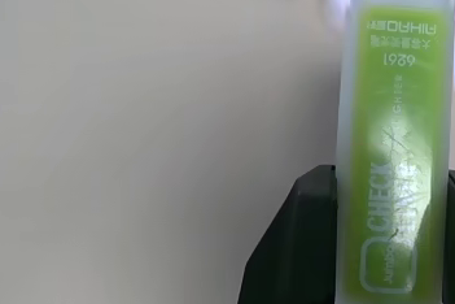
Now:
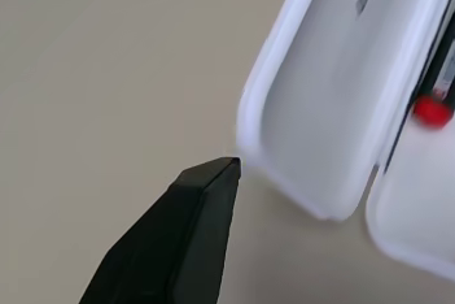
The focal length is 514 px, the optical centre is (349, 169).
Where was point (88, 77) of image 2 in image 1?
out of view
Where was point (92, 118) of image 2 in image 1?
out of view
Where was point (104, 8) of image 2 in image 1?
out of view
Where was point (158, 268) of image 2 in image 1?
on the gripper
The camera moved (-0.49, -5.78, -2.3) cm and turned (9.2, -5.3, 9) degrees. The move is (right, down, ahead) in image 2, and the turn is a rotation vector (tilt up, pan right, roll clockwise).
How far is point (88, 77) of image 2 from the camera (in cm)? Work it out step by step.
Same point in image 1: out of view, so can't triangulate
Depth ≈ 26.7 cm
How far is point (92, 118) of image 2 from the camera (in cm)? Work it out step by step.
Same point in image 1: out of view, so can't triangulate
Depth ≈ 25.8 cm
